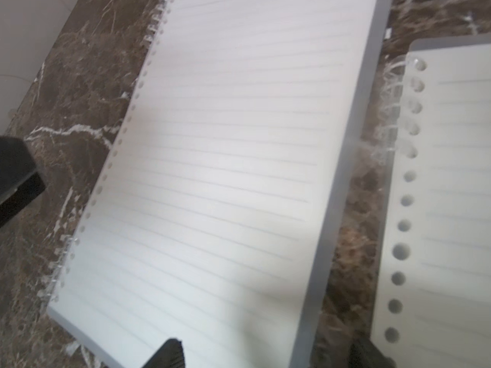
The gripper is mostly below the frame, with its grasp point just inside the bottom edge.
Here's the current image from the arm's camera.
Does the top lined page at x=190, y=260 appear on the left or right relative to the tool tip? left
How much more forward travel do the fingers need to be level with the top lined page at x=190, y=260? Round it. Approx. 2 in.
